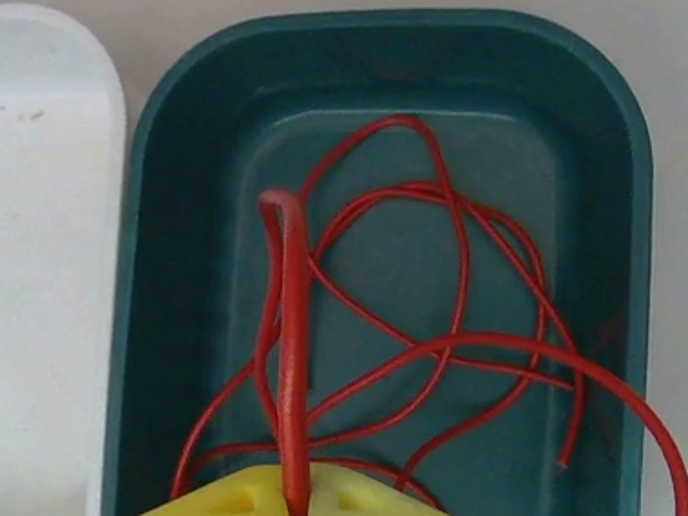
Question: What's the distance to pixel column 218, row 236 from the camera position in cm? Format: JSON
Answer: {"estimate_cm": 29.1}

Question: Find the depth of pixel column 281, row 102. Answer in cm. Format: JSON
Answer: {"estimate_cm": 28.3}

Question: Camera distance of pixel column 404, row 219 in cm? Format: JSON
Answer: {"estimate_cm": 28.2}

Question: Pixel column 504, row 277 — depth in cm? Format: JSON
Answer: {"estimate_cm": 27.4}

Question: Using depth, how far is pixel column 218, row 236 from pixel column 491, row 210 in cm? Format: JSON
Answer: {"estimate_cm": 10.9}

